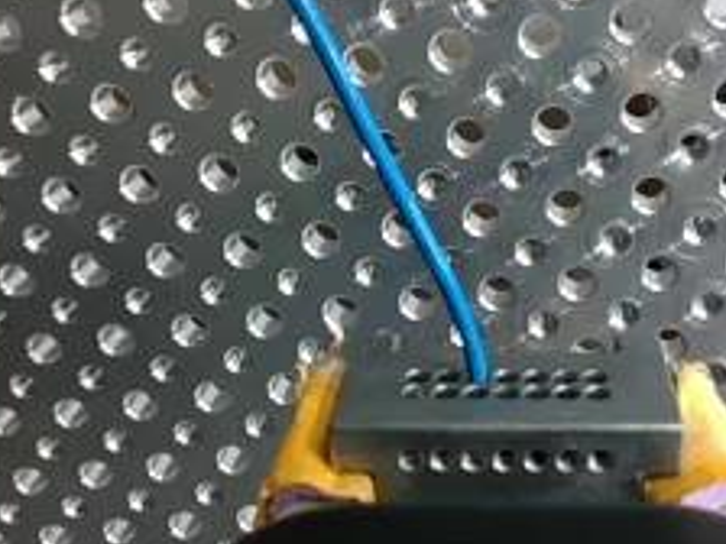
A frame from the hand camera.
farther one between the spot at pixel <646, 157> and the grey connector located at <510, 399> - The spot at pixel <646, 157>
camera-to-spot at pixel <572, 438> distance - 110 mm
camera depth of the spot at pixel <484, 263> - 235 mm
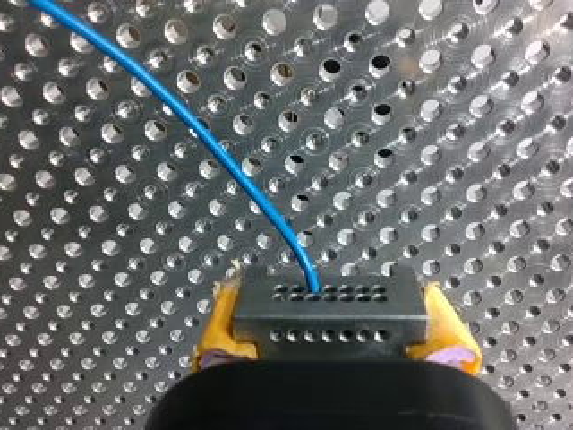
farther one between the table located at <521, 133> and the connector located at <332, 310> - The table
camera-to-spot at pixel <147, 171> distance - 256 mm
camera depth of the spot at pixel <547, 43> - 204 mm
